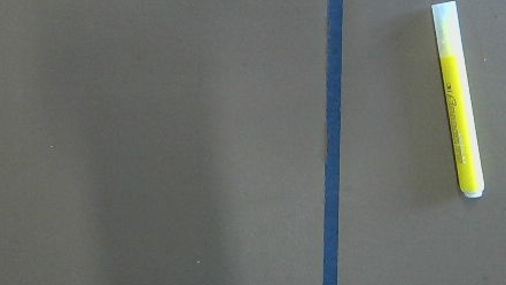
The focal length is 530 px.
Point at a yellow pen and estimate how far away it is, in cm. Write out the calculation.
Pixel: (459, 99)
Endpoints: (442, 2), (473, 197)
Apparent size = √((473 - 442)² + (197 - 2)²) = 197 px
True size ≈ 13.4 cm
Distance = focal length × true size / apparent size = 530 × 13.4 / 197 = 36.1 cm
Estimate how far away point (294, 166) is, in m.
0.370
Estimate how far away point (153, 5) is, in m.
0.365
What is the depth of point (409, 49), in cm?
36.3
